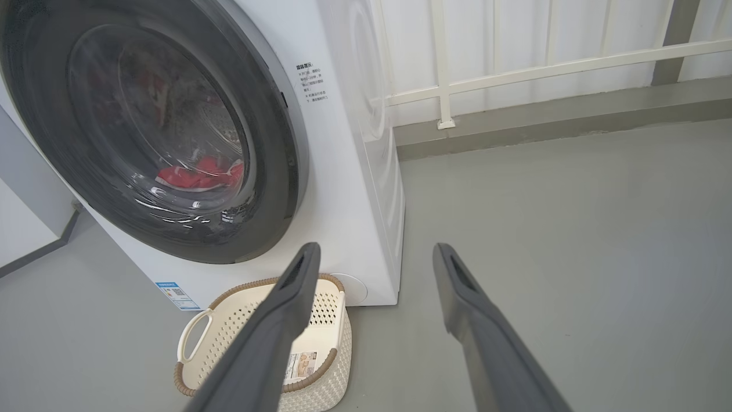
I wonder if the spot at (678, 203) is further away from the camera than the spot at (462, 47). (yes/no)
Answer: no
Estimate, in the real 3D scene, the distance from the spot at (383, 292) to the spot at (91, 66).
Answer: approx. 60.7 centimeters
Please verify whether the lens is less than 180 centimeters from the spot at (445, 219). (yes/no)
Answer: yes
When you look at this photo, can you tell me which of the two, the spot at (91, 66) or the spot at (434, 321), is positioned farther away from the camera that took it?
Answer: the spot at (434, 321)
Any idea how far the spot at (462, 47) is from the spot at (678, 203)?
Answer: approx. 78.8 centimeters
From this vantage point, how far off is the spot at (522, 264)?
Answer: approx. 62.4 centimeters
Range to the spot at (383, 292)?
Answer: approx. 57.5 centimeters
